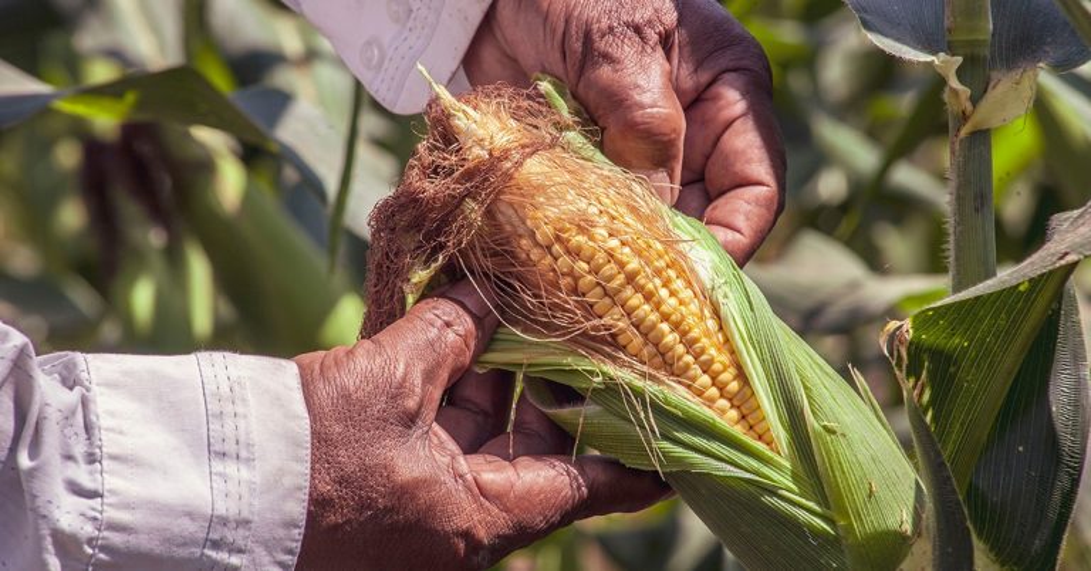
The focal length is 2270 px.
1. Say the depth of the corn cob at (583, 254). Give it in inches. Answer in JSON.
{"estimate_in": 32.1}
